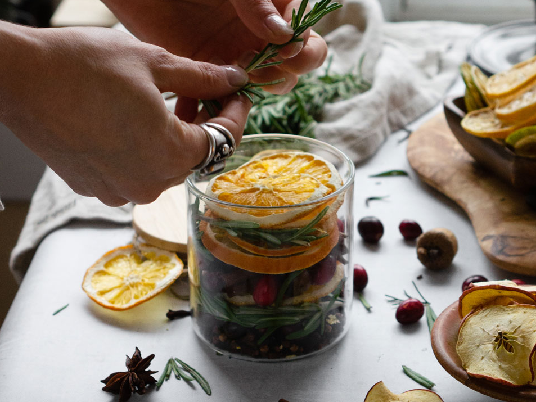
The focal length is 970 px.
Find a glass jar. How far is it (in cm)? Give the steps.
Location: (273, 249)
Endpoints: (259, 358), (285, 136)
Apparent size = sqrt((285 - 259)^2 + (358 - 136)^2) = 224 px
True size ≈ 12.4 cm
Distance from the camera = focal length * true size / apparent size = 970 * 12.4 / 224 = 53.7 cm
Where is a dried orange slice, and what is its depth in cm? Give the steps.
Location: (260, 261)
Endpoints: (205, 246), (328, 254)
Apparent size = sqrt((328 - 205)^2 + (254 - 246)^2) = 123 px
True size ≈ 6.6 cm
Distance from the camera = focal length * true size / apparent size = 970 * 6.6 / 123 = 52.0 cm
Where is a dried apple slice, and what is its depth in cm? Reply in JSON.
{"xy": [501, 342], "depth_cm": 49.4}
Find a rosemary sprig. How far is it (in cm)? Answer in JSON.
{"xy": [274, 49], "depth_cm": 56.9}
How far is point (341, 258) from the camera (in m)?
0.555
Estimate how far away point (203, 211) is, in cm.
54.3
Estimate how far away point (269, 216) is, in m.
0.513
